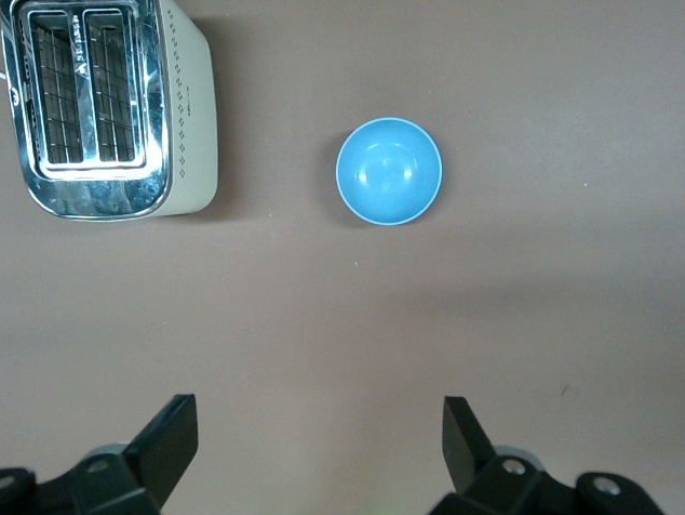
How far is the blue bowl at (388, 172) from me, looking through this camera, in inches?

Approximately 22.2 in.

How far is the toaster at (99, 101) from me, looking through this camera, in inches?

Approximately 17.1 in.

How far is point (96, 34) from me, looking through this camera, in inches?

Approximately 16.7 in.

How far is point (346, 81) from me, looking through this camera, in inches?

Approximately 22.5 in.

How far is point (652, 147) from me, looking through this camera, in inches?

Approximately 22.6 in.

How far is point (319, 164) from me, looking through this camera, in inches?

Approximately 23.1 in.

